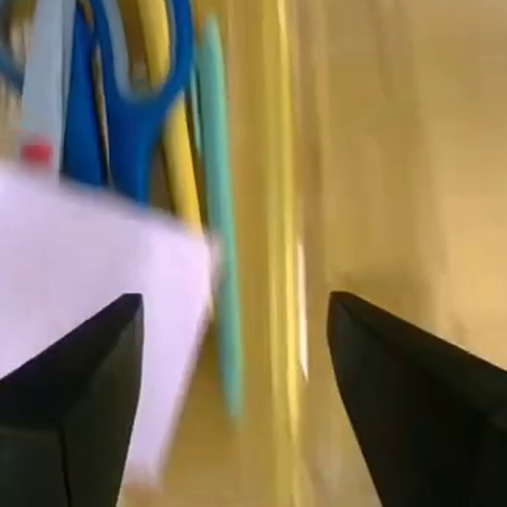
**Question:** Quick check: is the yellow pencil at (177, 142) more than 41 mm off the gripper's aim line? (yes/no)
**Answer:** no

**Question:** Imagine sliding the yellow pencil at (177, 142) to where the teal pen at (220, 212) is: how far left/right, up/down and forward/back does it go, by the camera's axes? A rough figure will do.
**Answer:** right: 16 mm; down: 24 mm; forward: 6 mm

